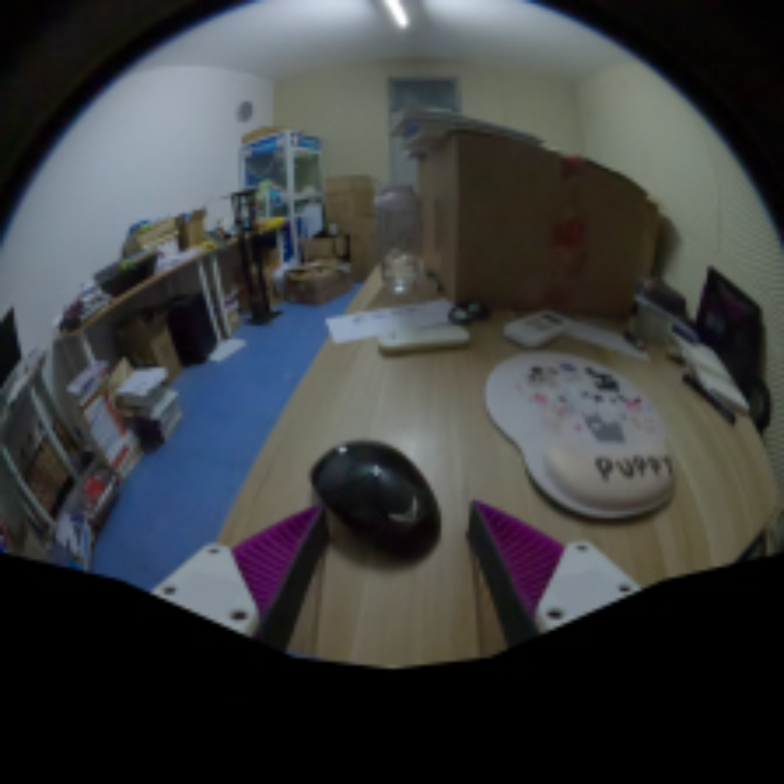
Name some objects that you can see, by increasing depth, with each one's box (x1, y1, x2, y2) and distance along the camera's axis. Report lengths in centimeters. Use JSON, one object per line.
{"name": "black computer mouse", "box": [312, 441, 441, 556], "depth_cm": 18.6}
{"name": "white mouse pad", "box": [486, 350, 676, 518], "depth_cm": 25.3}
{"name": "white electronic device", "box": [378, 326, 469, 354], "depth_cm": 39.4}
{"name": "white electronic device", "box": [504, 312, 570, 350], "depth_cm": 40.7}
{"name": "large cardboard box", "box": [420, 133, 658, 318], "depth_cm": 41.3}
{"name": "white paper sheet", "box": [567, 318, 651, 360], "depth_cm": 45.3}
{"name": "white paper sheet", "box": [326, 301, 452, 343], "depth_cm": 45.6}
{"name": "clear plastic bottle", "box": [374, 186, 424, 294], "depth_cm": 51.7}
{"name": "book stack", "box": [116, 368, 182, 452], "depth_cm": 109.0}
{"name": "large cardboard box", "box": [116, 308, 182, 382], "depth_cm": 143.4}
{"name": "large cardboard box", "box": [284, 259, 354, 304], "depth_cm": 248.4}
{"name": "large cardboard box", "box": [322, 175, 374, 234], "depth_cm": 269.2}

